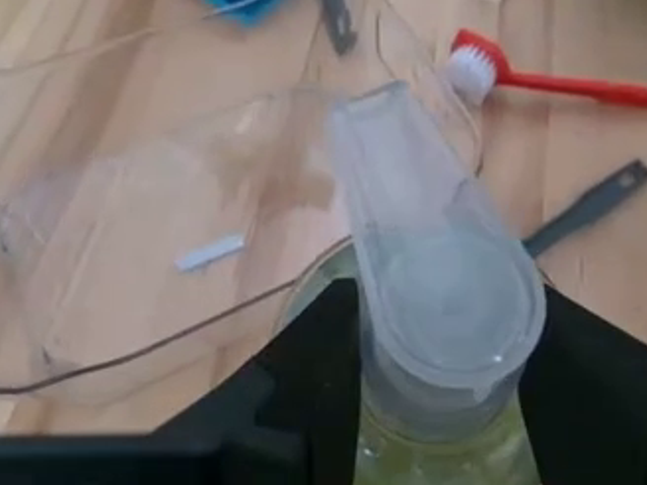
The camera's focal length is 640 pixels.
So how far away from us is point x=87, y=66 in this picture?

approx. 44.1 centimeters

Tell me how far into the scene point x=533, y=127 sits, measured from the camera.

approx. 45.6 centimeters

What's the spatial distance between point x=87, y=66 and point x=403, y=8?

approx. 23.5 centimeters

